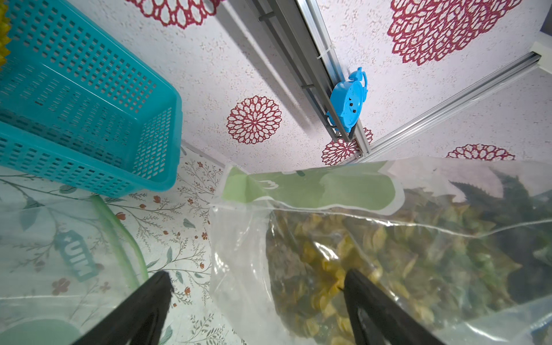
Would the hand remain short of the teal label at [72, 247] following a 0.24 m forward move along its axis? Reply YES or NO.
NO

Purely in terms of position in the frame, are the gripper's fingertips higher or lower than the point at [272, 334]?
higher

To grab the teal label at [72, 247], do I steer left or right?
left

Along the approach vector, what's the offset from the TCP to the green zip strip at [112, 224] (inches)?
6.4

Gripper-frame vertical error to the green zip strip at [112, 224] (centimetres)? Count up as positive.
-11.1

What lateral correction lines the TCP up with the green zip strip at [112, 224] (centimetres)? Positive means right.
-22.5

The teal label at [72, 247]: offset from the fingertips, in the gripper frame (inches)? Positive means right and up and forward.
-9.5, -4.1, 4.5

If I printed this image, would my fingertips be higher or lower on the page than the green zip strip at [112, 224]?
lower

